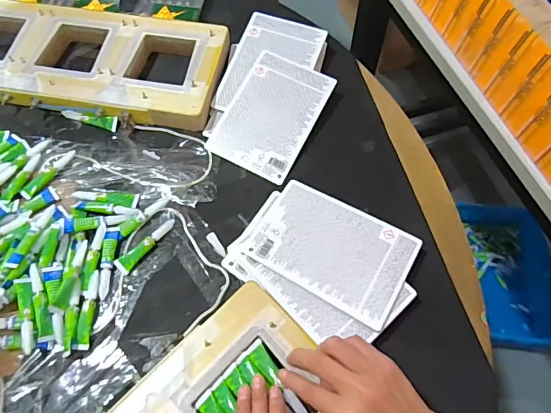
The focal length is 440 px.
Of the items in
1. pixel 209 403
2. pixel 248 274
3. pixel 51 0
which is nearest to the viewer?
pixel 209 403

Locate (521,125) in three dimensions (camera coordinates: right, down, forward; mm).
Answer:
(311, -105, 562)

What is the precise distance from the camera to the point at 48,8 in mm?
623

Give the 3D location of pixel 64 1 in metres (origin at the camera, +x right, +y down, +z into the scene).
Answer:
(-0.357, -0.347, 0.691)

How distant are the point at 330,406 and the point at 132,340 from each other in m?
0.223

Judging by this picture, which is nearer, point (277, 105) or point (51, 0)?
point (277, 105)

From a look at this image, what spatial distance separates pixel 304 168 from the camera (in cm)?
56.0

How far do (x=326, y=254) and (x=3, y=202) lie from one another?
0.389 m

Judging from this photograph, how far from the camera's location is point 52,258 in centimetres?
49.1

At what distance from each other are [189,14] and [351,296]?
1.509 ft

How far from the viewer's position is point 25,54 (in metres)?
0.593

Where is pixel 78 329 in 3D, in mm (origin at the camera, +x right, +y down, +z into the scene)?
(-210, 128, 470)

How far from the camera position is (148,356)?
475 mm

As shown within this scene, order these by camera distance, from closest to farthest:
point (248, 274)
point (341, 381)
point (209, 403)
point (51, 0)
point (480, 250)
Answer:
point (341, 381) → point (209, 403) → point (248, 274) → point (51, 0) → point (480, 250)

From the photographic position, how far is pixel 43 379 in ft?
1.517

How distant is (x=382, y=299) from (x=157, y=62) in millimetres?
461

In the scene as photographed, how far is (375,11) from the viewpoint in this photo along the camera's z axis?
83.4 centimetres

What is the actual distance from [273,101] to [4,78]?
37.5 cm

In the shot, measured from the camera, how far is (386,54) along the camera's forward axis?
1522 mm

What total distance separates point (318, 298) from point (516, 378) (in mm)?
944

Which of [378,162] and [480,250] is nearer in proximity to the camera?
[378,162]

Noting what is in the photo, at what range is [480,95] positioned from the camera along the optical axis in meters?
0.605

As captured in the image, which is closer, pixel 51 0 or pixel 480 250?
pixel 51 0
